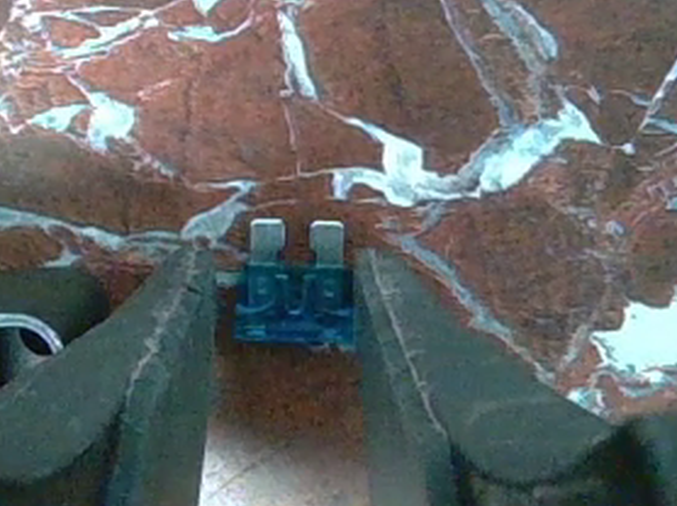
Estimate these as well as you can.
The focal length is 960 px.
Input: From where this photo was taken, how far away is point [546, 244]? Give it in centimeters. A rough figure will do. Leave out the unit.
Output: 16
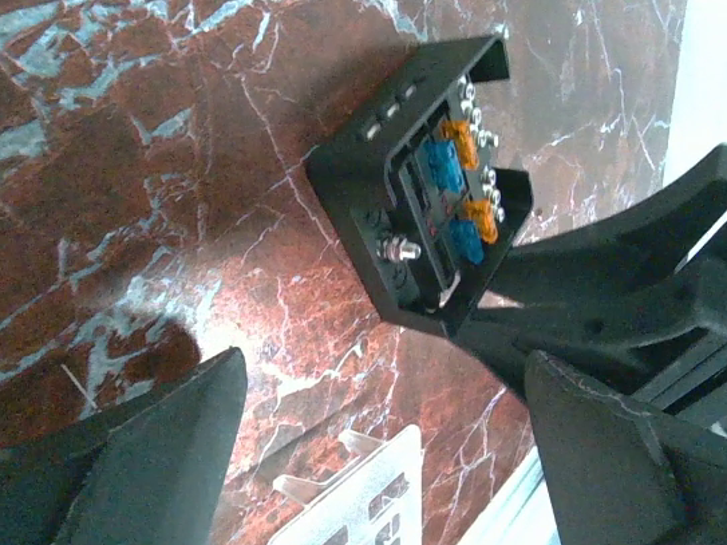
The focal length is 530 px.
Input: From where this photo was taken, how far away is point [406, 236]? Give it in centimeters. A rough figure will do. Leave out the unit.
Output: 19
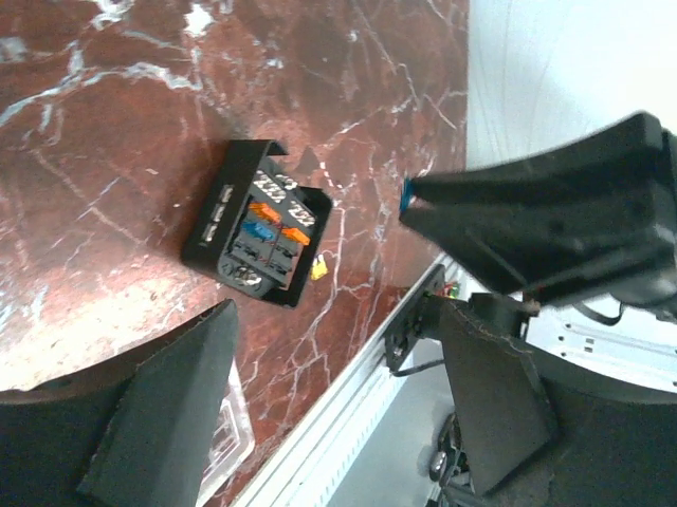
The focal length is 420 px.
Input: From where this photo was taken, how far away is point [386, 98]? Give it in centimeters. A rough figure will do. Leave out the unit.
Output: 42
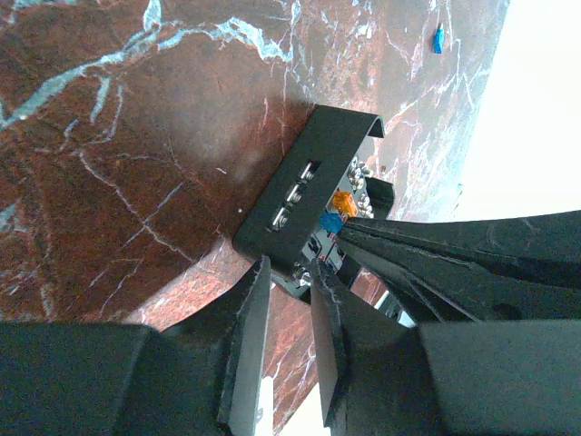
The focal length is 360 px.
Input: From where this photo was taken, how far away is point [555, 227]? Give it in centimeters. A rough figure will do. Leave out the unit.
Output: 11
